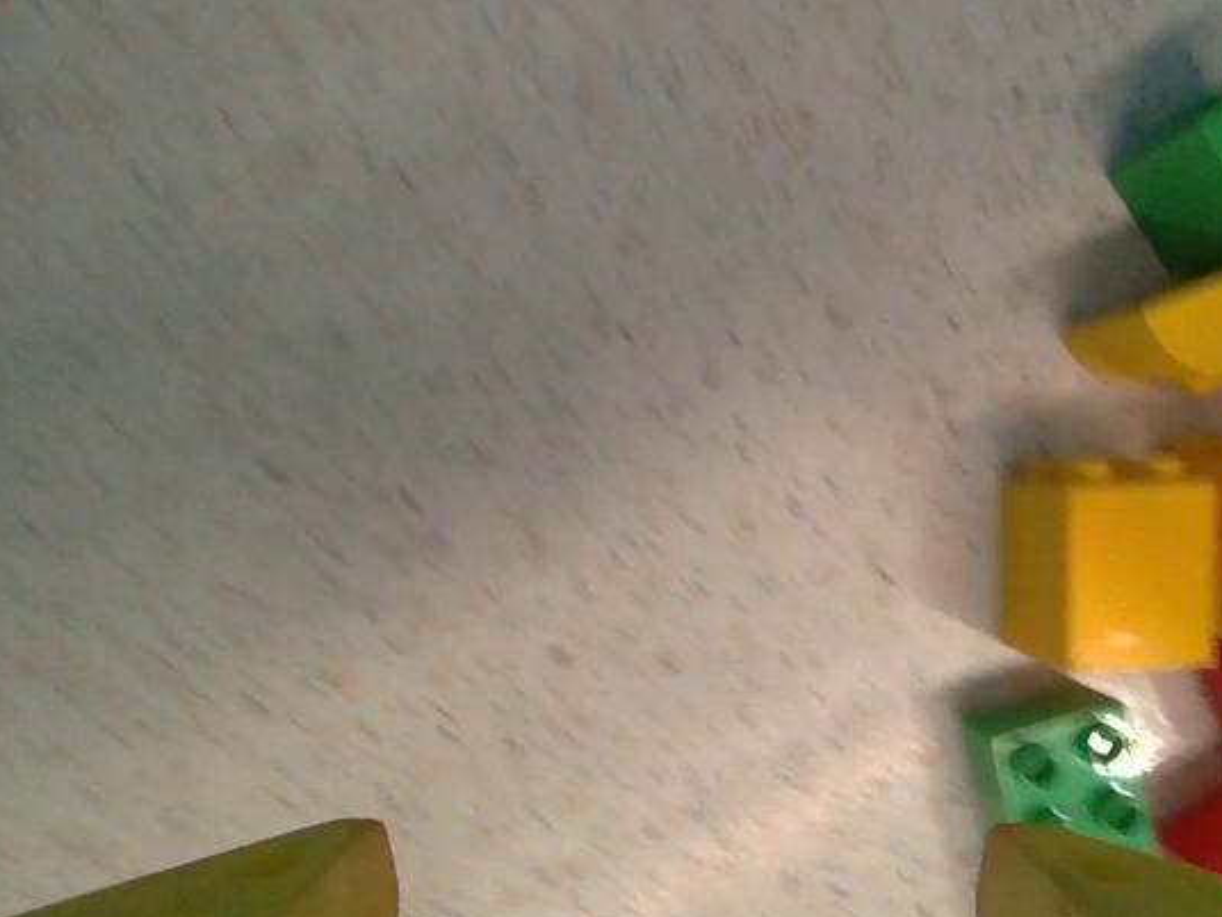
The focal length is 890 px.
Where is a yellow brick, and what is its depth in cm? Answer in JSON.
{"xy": [1109, 544], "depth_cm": 17.7}
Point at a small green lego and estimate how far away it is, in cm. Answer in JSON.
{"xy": [1052, 756], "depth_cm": 19.4}
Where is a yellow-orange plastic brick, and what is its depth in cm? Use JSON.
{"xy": [1220, 329], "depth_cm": 17.6}
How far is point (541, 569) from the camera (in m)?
0.198
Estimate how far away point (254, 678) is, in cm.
19.4
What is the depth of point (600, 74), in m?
0.190
